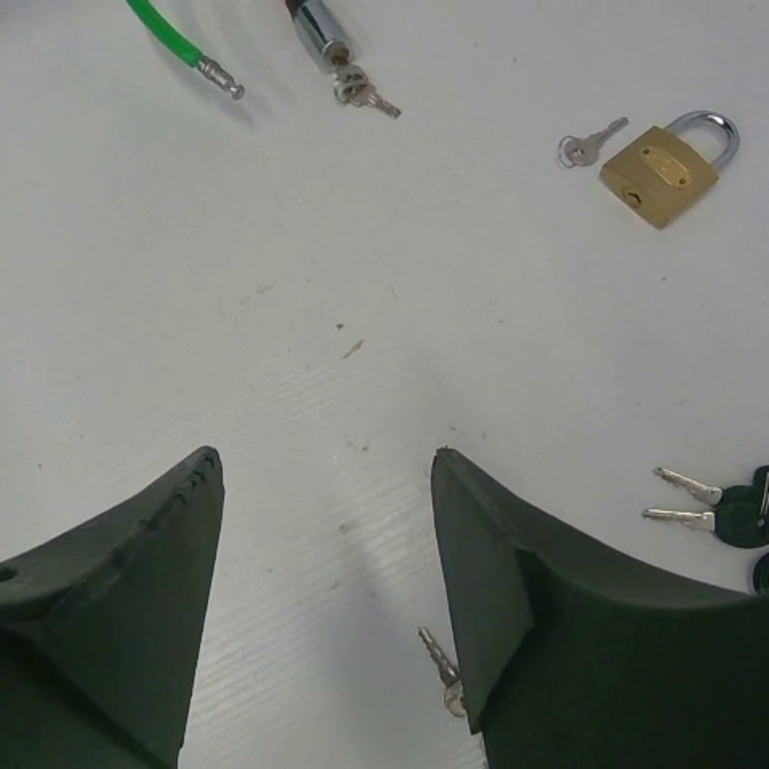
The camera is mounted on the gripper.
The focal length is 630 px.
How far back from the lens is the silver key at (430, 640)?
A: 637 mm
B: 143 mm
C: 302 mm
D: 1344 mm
C
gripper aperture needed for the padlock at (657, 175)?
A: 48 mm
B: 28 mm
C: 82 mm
A
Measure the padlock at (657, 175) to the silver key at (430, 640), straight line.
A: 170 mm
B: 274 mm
B
